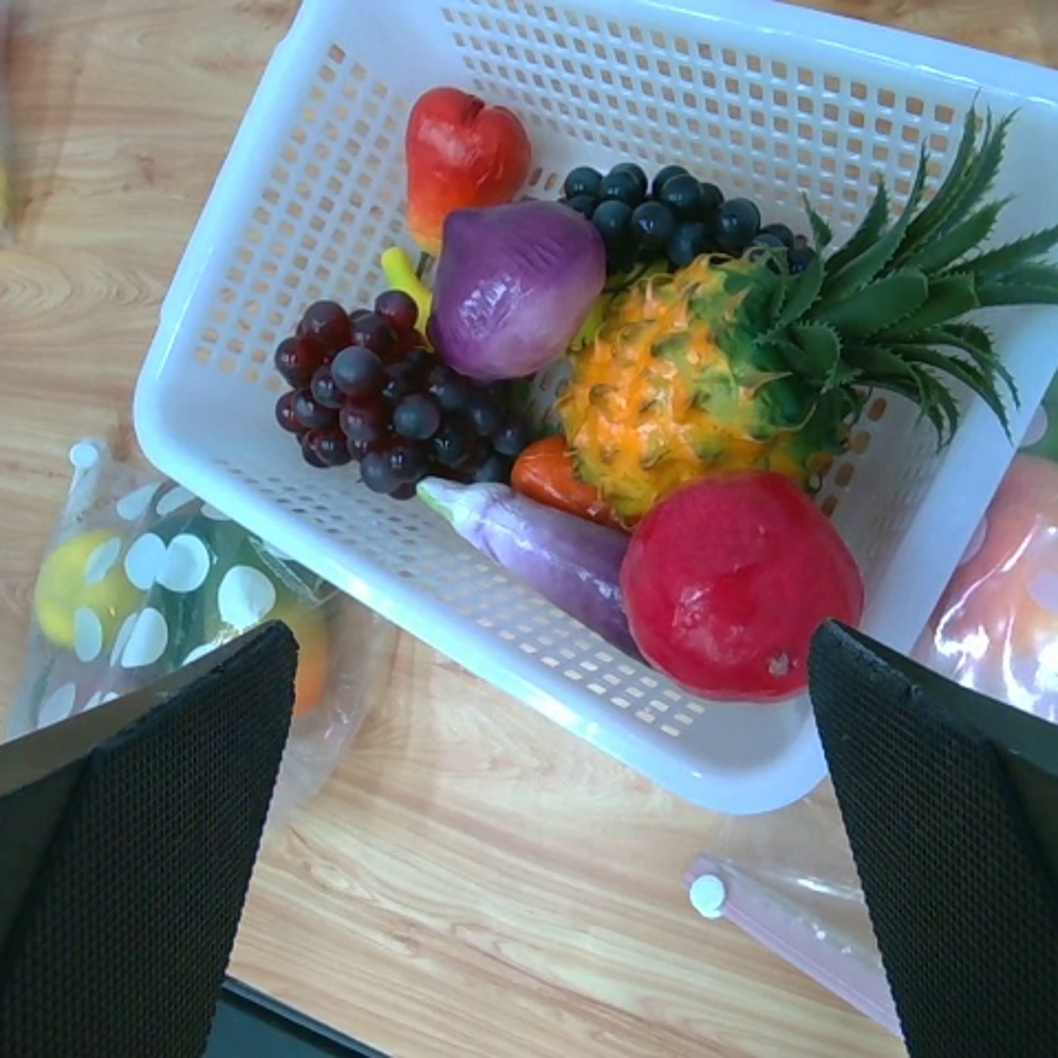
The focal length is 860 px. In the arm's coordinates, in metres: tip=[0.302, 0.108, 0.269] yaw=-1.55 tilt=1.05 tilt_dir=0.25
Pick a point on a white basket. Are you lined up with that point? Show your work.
White basket: pixel (781, 100)
Where the gripper would land if lowered vertically: (696, 643)
Error right in the image ~ 0.025 m
Error up in the image ~ 0.209 m
Image right, in the arm's axes = (cos(yaw), sin(yaw)) = (cos(-1.55), sin(-1.55)) = (0.021, -1.000)
Image up, in the arm's axes = (-sin(yaw), cos(yaw)) = (1.000, 0.021)
Move = error right * image right + error up * image up = 0.025 * (0.021, -1.000) + 0.209 * (1.000, 0.021) = (0.210, -0.021) m
Target = tip + move = (0.302, 0.108) + (0.210, -0.021) = (0.512, 0.087) m
Distance to move = sqrt(0.210**2 + (-0.021)**2) = 0.211 m
Lined up (within 0.02 m)? 0.211 >= 0.02, so no
